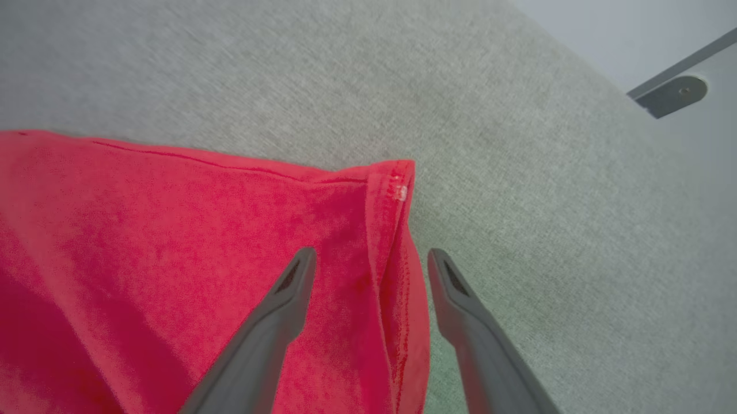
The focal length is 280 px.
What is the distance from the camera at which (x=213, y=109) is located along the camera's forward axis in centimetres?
13.9

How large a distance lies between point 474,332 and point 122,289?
140mm

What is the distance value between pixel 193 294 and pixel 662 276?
0.27 metres

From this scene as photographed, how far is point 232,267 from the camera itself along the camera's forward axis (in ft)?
0.41

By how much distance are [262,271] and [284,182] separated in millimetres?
42

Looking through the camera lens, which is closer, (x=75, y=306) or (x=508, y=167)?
(x=75, y=306)

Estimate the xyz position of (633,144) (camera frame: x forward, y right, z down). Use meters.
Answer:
(0.184, 0.178, -0.041)

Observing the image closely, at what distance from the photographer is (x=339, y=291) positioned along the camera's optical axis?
0.13 meters

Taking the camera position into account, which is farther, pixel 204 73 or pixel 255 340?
pixel 204 73

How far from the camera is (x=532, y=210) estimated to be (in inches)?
6.29

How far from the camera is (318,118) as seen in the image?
14.6 centimetres

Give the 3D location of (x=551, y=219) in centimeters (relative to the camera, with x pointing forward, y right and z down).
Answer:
(16.1, 10.6, 0.8)

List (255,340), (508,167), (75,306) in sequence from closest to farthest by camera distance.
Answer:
(255,340)
(75,306)
(508,167)

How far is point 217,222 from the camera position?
5.05 inches

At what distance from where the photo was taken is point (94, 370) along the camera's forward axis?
0.11 meters

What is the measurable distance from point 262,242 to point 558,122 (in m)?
0.19

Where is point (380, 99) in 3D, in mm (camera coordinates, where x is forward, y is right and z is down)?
(154, 7, -58)

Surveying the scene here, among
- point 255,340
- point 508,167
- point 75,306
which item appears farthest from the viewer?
point 508,167

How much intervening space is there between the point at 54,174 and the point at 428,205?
0.17 m

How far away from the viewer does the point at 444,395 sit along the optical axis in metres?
0.14

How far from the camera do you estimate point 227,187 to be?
13.0 cm

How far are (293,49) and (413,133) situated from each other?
7.8 cm

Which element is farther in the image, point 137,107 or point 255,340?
point 137,107
